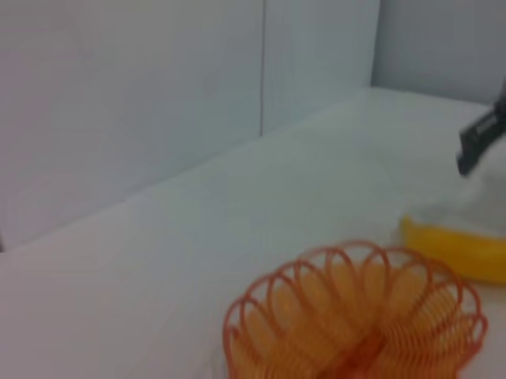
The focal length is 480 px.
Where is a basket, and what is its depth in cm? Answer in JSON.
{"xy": [366, 309], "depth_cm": 34.1}
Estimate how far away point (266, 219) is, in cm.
47.4
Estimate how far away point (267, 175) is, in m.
0.559
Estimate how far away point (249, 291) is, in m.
0.367
